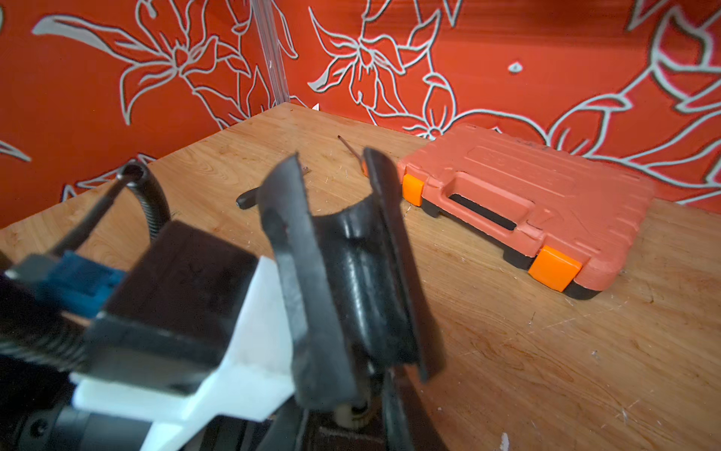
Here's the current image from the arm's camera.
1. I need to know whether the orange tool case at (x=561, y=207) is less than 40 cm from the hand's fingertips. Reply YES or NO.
YES
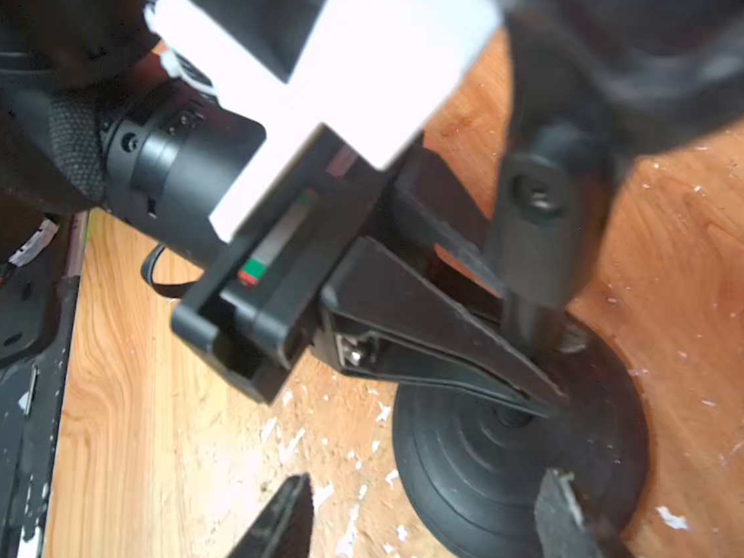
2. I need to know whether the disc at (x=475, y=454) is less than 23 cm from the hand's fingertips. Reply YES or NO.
YES
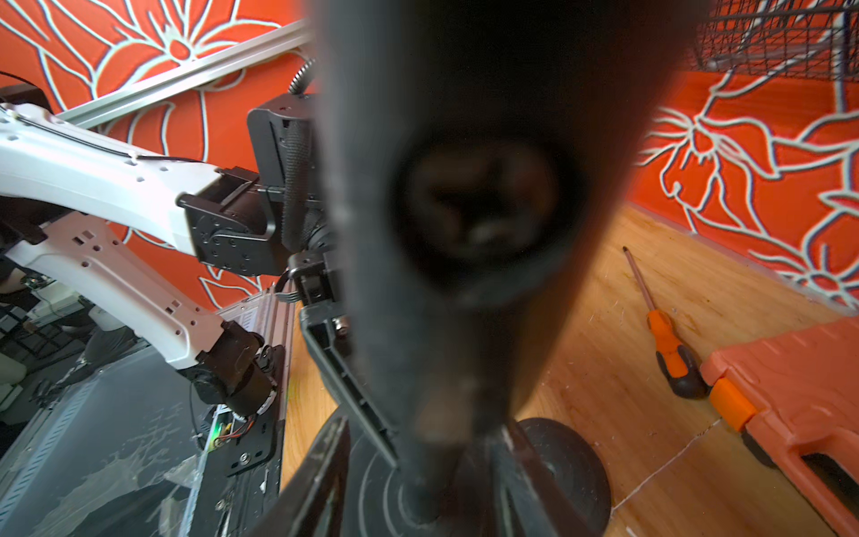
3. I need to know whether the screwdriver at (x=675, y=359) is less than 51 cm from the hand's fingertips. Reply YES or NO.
YES
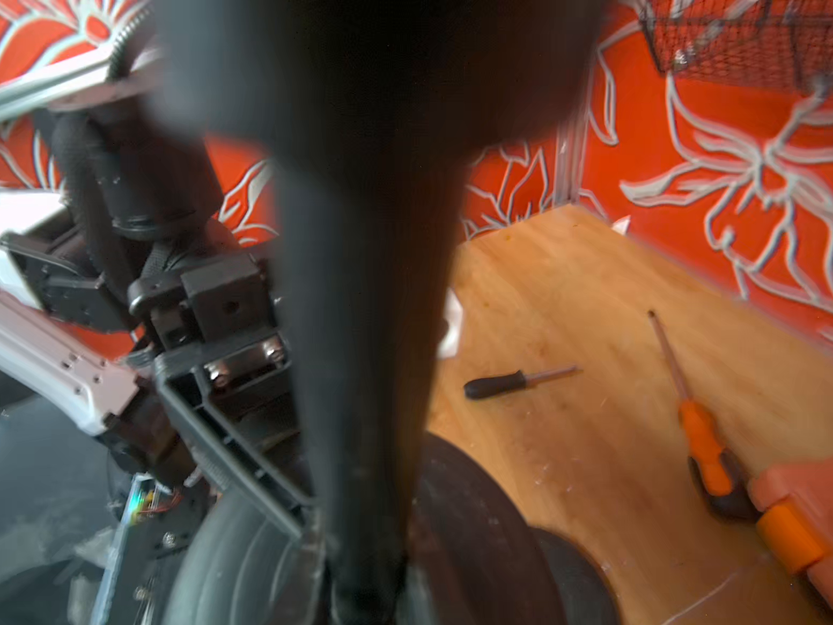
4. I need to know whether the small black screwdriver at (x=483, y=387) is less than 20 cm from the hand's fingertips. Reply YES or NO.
NO
